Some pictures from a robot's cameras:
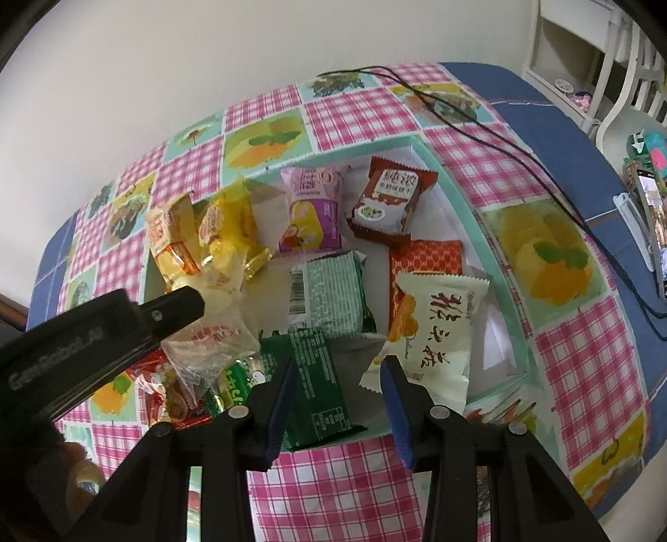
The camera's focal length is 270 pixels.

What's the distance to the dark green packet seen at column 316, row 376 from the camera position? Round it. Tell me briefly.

It's 15 centimeters away.

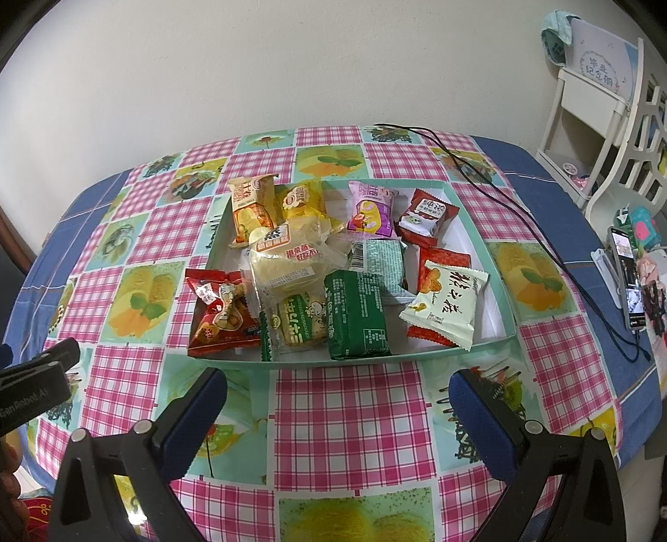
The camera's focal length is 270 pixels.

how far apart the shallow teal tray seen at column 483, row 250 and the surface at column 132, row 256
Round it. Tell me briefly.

About 46 centimeters apart.

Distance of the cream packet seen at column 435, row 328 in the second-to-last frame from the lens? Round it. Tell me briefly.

About 15 centimeters.

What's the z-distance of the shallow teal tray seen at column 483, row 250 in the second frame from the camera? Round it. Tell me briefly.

I'd estimate 26 centimeters.

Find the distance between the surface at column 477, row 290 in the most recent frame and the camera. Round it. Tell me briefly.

It's 23 centimeters away.

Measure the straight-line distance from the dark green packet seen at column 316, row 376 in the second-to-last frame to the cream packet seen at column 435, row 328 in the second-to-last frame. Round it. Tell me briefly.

They're about 8 centimeters apart.

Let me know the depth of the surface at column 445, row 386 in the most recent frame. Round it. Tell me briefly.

Close to 20 centimeters.

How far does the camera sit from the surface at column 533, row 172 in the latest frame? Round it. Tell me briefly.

43 centimeters from the camera.

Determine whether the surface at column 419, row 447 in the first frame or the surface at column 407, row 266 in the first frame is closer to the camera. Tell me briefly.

Looks like the surface at column 419, row 447 in the first frame.

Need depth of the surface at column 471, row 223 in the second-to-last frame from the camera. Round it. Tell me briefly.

Estimated at 19 centimeters.

